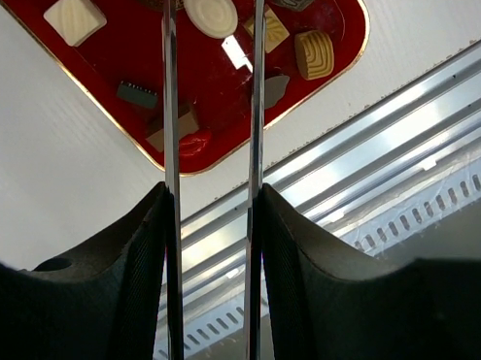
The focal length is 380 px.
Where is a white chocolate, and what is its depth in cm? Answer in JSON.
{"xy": [72, 16], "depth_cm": 21.8}
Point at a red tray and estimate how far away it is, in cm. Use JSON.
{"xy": [124, 51], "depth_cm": 24.4}
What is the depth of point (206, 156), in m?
0.266
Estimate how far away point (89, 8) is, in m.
0.220
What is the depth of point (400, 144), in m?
0.296
